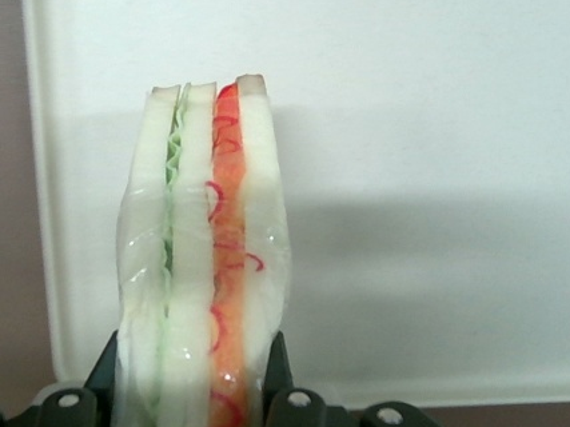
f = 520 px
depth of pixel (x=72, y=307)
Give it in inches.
~10.8in.
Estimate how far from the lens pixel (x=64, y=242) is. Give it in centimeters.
~26.6cm.
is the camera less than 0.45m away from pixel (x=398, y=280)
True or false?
True.
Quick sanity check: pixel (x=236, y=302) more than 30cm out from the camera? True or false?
False.
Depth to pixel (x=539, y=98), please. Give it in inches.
~10.9in.
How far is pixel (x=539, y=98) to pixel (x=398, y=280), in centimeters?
~12.0cm.
